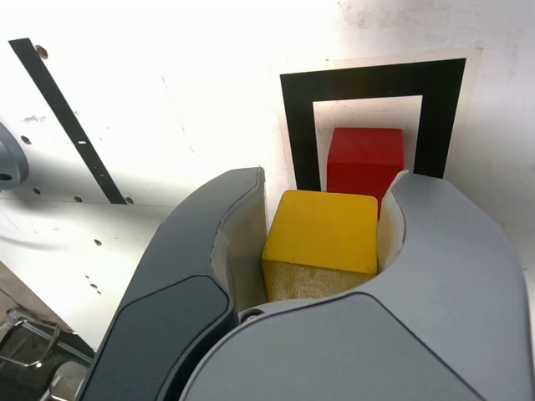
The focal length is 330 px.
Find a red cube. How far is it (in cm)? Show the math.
Pixel: (364, 160)
Edges: (328, 164), (402, 168)
Span in the image = sqrt((402 - 328)^2 + (168 - 164)^2) = 74 px
Actual span ≈ 3.9 cm
Depth = focal length * actual span / span in the image = 330 * 3.9 / 74 = 17.4 cm
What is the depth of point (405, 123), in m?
0.193
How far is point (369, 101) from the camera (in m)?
0.190
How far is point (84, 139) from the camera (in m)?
0.271
